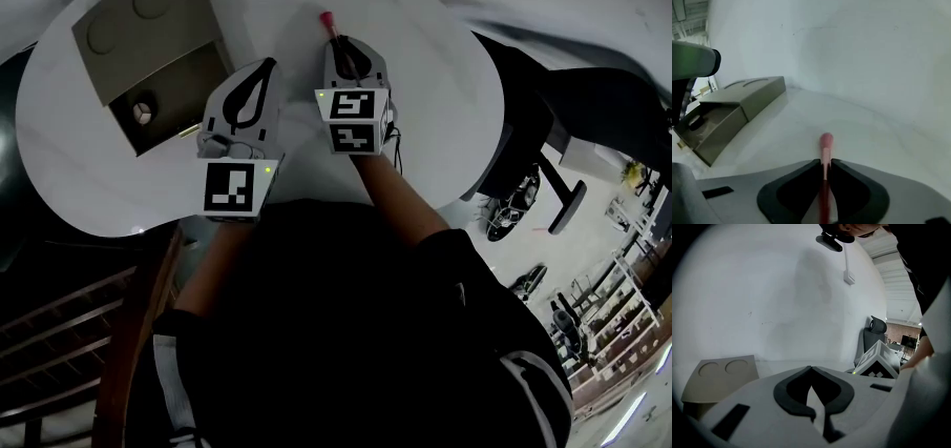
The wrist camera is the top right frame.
1. How far into the scene is the spot at (784, 143), counting from the camera?
A: 241mm
B: 381mm
C: 601mm
D: 153mm
D
2. Camera-to-spot at (912, 161) range?
A: 93mm
B: 55mm
A
3. farther from camera: the spot at (844, 68) than the spot at (913, 54)?
A: Yes
B: No
A
4. Which is at a greater distance from the camera, the spot at (749, 62) or the spot at (830, 147)?
A: the spot at (830, 147)
B: the spot at (749, 62)
B
5. What's the depth to the spot at (873, 45)?
A: 27mm
B: 88mm
C: 158mm
D: 49mm
C
6. How far would I have to move to get from the spot at (749, 62) to the spot at (912, 161) in a straight line?
A: 7531mm
B: 3474mm
C: 739mm
D: 1603mm
C
7. How much is the distance from the spot at (913, 54) to the spot at (784, 143)?
A: 288mm
B: 125mm
C: 190mm
A
